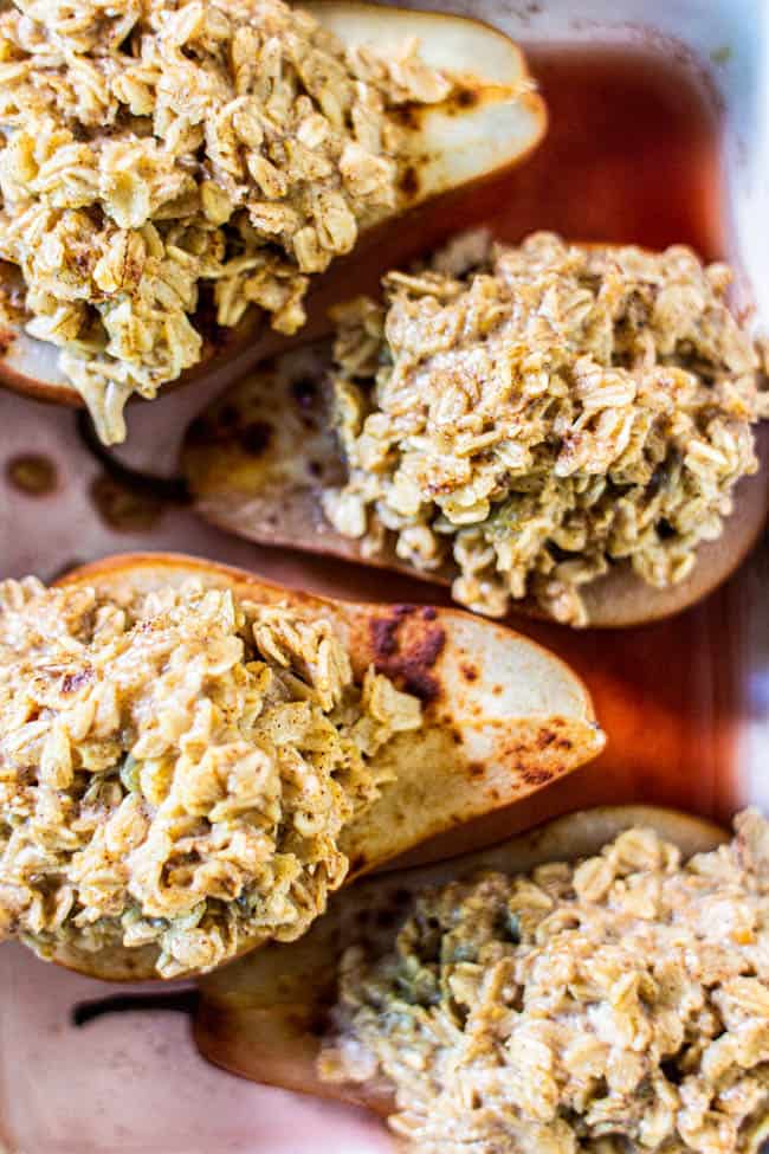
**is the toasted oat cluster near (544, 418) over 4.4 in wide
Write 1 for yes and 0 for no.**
0

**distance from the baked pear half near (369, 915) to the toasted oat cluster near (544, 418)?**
I get 3.3 in.

